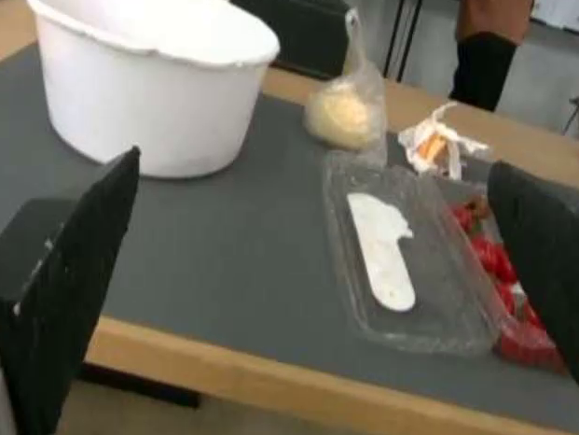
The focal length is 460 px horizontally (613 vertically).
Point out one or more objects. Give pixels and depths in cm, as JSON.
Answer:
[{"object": "bowl", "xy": [148, 77], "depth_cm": 34.0}]

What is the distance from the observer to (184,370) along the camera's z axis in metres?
0.272

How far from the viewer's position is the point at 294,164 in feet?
1.613

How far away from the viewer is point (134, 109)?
347 millimetres

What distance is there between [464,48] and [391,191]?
1712 millimetres

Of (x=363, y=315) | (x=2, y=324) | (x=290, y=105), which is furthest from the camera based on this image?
(x=290, y=105)

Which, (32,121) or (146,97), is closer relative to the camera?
(146,97)

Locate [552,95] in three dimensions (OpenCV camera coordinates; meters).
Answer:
(1.953, -0.680, 3.378)

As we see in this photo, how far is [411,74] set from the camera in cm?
314.3

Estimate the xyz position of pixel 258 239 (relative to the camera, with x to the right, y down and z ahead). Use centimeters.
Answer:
(-2.5, 1.3, 37.2)

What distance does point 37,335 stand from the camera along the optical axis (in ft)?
0.256

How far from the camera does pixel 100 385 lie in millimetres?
1241

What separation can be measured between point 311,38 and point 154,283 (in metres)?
0.495

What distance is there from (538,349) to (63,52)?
0.390 metres

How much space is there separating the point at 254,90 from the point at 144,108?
10.8 centimetres

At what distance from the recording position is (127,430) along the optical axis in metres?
1.181

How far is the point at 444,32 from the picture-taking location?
3.046 m

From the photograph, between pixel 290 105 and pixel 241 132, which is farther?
pixel 290 105
